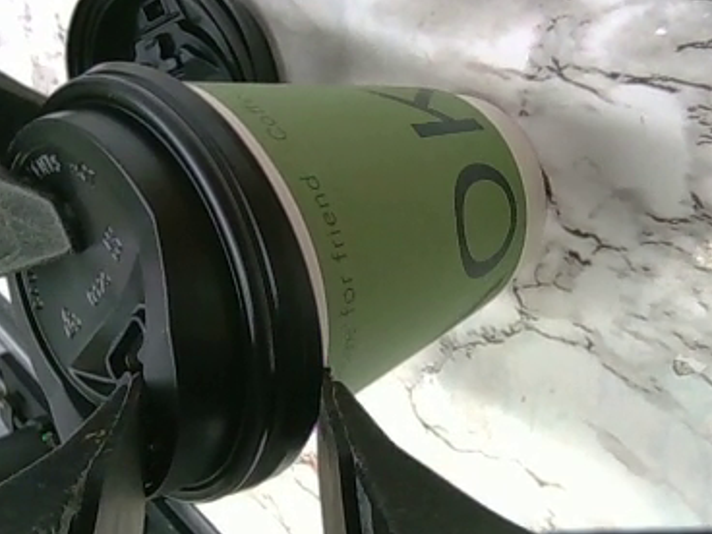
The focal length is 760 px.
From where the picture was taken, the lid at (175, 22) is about 27.5 cm away.
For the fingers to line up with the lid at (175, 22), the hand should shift 2.6 cm to the left.
